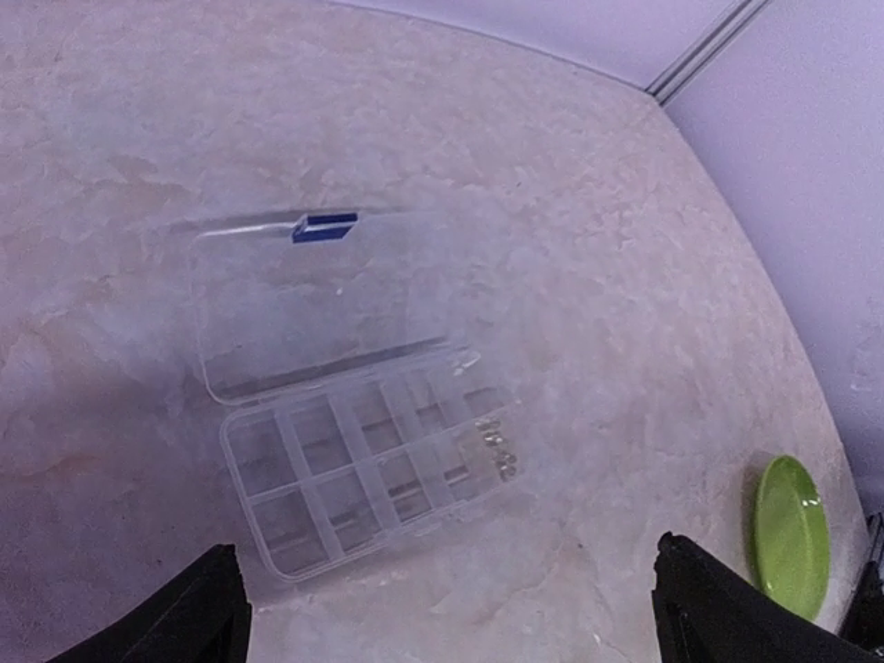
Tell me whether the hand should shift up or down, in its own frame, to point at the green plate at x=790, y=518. down
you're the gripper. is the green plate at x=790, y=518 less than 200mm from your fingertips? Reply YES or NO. NO
